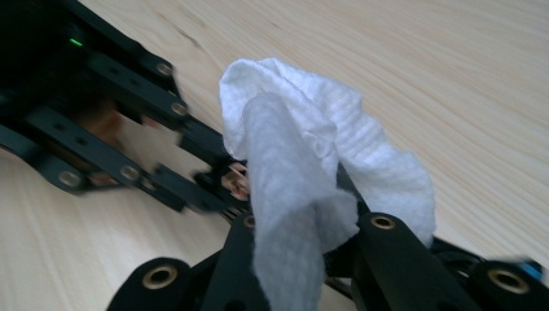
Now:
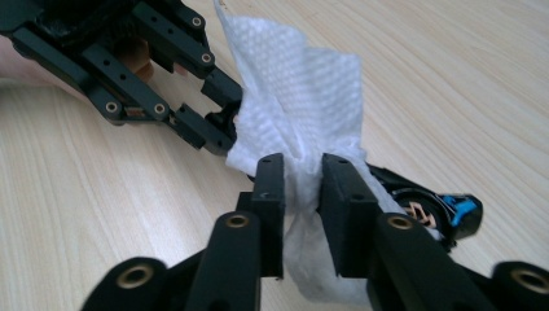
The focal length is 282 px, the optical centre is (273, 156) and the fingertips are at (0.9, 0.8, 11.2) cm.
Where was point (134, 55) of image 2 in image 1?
[97, 110]
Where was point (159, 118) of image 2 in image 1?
[130, 183]
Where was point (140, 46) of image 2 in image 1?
[103, 99]
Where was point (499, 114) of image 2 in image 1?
[499, 131]
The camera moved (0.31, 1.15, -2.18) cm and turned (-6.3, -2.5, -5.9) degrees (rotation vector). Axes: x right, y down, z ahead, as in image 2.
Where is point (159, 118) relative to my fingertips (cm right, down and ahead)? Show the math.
Same point in image 1: (130, 183)
Lens distortion: small
With the camera's turn undone = (130, 183) rotated by (6.3, 2.5, 5.9) degrees = (145, 138)
Parallax in y = 138 - 118 = 20 px
Pixels from centre = 138 - 156 = -18 px
Depth = (focal length · move down - pixels from centre · move ahead) / parallax = (282 · 1.15 - (-18) · (-2.18)) / 20 = (324.3 - 39.24) / 20 = 285.06 / 20 = 14.3 cm
Right of the camera = (x - centre x) · depth / focal length = (159 - 273) · 14.3 / 282 = -5.8 cm
Down from the camera = (y - centre y) · depth / focal length = (118 - 156) · 14.3 / 282 = -1.9 cm
Offset = (right, down, depth) - fingertips = (-5.8, -1.9, 14.3) - (0.9, 0.8, 11.2) = (-6.7, -2.7, 3.1) cm
Would closing now pinch that exact spot? no
